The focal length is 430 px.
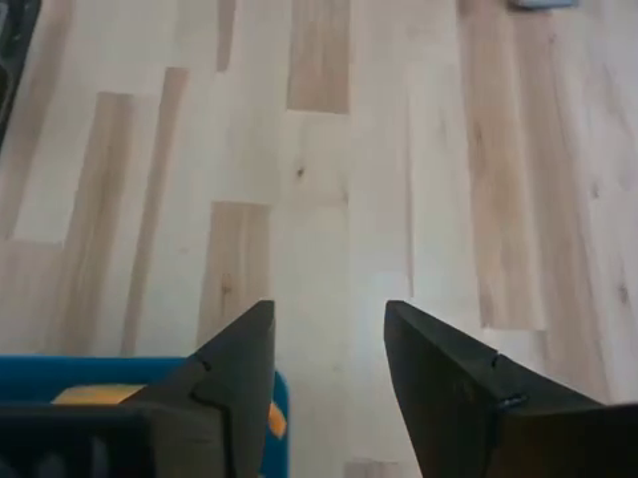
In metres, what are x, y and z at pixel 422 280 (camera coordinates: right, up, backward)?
(0.066, -0.027, -0.285)

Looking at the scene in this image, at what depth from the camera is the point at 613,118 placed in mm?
350

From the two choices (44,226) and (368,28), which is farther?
(368,28)

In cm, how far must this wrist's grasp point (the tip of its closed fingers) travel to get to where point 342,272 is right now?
16.9

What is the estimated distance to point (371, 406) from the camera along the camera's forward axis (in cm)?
25.6

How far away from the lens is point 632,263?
313mm

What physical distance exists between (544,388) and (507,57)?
35.2cm

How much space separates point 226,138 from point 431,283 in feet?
0.550

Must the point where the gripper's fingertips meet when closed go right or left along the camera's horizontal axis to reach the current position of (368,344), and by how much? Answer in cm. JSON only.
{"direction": "right", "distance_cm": 2.7}

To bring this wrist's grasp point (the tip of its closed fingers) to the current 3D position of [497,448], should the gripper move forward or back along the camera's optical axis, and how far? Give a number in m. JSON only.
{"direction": "back", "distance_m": 0.049}

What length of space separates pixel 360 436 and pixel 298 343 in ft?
0.209

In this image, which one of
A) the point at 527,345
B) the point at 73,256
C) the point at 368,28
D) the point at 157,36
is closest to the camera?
the point at 73,256

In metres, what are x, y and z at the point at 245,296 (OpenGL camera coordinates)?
(-0.046, -0.036, -0.264)

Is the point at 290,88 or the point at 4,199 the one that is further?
the point at 290,88

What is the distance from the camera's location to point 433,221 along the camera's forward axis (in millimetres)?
299

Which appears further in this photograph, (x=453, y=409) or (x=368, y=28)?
(x=368, y=28)

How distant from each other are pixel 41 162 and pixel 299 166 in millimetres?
170

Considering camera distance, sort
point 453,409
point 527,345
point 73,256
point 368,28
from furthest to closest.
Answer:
point 368,28 > point 527,345 > point 73,256 > point 453,409

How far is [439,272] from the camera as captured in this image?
289 millimetres

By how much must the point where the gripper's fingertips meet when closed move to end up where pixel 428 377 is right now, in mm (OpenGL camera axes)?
(17, -6, 29)

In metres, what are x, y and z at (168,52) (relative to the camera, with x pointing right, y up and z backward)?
(-0.111, 0.136, -0.308)

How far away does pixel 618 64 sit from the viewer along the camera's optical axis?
368 millimetres

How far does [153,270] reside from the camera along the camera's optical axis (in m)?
0.260

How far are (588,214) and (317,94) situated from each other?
21.2 cm

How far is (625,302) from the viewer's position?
303 millimetres

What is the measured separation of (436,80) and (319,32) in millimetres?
97

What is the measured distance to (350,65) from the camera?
32.8cm
